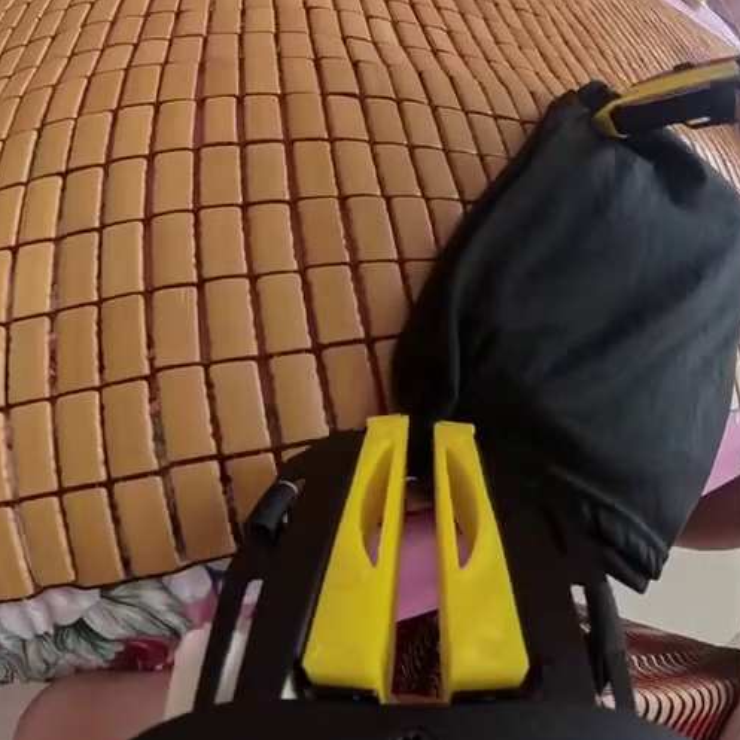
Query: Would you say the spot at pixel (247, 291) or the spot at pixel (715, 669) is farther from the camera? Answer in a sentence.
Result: It's the spot at pixel (715, 669).
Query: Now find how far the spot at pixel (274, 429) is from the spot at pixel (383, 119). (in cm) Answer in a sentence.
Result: I get 19.9 cm.
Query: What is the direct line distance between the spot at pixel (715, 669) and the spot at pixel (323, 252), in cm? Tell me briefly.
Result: About 47.6 cm apart.
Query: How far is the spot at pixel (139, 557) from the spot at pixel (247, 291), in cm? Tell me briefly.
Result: Best guess: 12.8 cm.
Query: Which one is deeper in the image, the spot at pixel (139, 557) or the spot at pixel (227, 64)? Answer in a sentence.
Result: My answer is the spot at pixel (227, 64).
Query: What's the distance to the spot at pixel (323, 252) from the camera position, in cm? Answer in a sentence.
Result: That's 20.8 cm.
